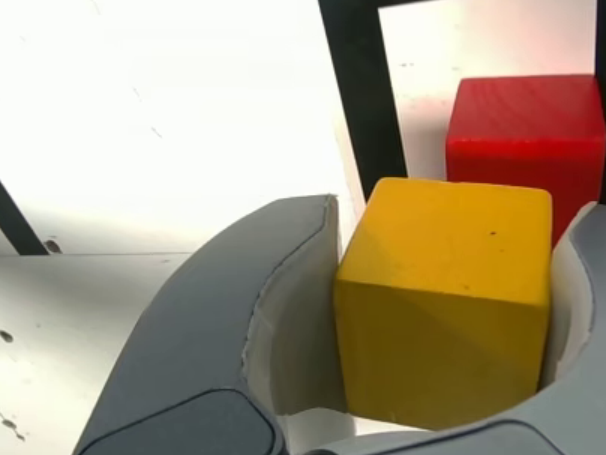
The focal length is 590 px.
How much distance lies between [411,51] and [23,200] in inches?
7.69

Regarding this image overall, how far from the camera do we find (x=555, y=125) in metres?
0.15

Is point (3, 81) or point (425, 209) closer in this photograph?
point (425, 209)

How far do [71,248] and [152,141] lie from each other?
0.09m

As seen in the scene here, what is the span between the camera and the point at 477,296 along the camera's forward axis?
97mm

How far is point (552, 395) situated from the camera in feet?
0.20

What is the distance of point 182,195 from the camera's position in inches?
9.81

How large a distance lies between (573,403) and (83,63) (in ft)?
0.70

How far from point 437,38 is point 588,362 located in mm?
135

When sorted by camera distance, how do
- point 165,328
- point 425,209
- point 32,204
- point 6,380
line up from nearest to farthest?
1. point 165,328
2. point 425,209
3. point 32,204
4. point 6,380

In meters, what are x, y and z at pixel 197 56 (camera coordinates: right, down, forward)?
(-0.036, -0.059, 0.208)

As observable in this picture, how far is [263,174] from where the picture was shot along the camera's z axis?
230 millimetres

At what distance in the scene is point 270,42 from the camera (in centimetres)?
19.6

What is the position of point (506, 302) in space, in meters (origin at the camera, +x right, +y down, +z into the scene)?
(0.034, 0.013, 0.096)

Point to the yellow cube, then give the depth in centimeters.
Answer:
(443, 302), 10.0 centimeters

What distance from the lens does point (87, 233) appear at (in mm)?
281

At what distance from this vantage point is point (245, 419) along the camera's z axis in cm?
7.1
